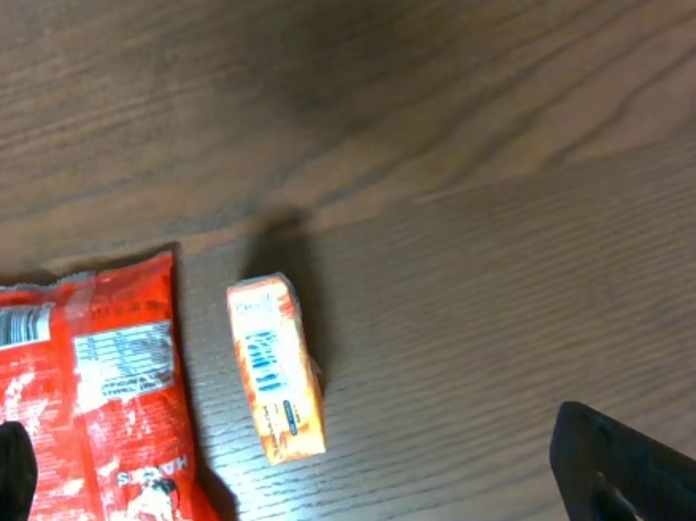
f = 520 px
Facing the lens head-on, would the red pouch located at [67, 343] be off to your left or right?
right
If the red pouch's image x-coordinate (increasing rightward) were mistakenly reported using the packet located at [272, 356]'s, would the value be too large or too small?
too large
